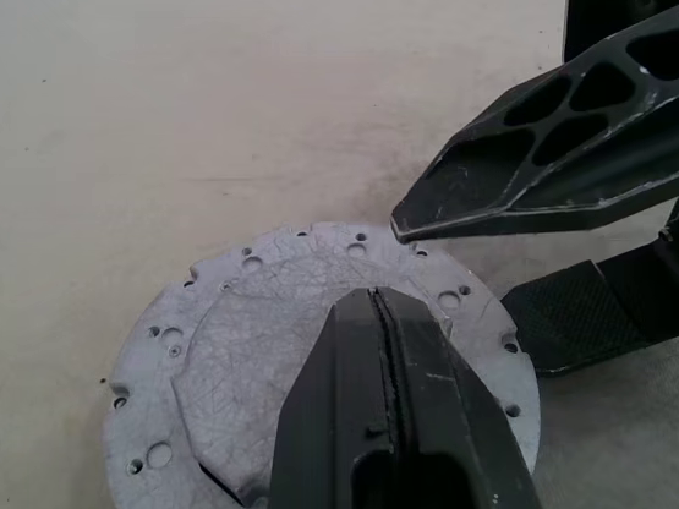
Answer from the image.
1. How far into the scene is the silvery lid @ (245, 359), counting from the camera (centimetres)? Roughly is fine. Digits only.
10
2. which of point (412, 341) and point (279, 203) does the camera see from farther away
point (279, 203)
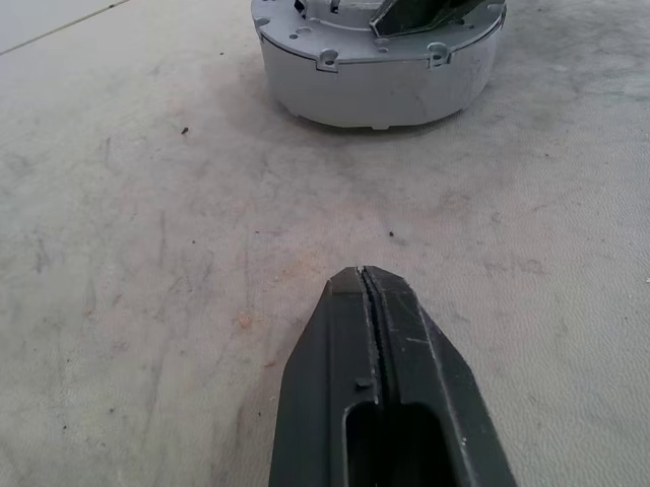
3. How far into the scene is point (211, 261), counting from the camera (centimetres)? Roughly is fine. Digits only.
10
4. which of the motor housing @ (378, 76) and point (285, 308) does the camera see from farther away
motor housing @ (378, 76)
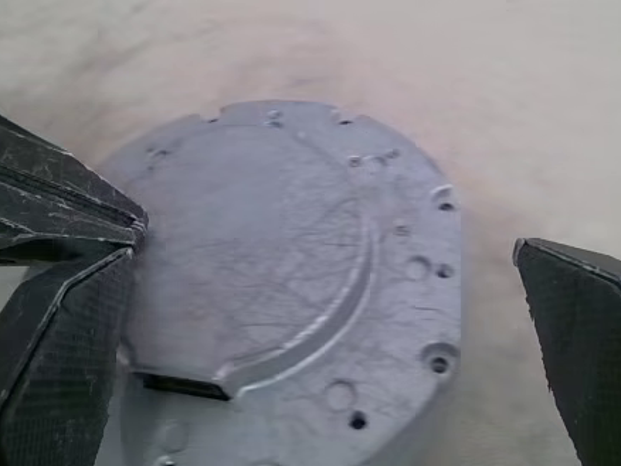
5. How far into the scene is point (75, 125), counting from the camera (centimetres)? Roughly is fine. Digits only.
20
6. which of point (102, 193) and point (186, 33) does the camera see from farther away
point (186, 33)
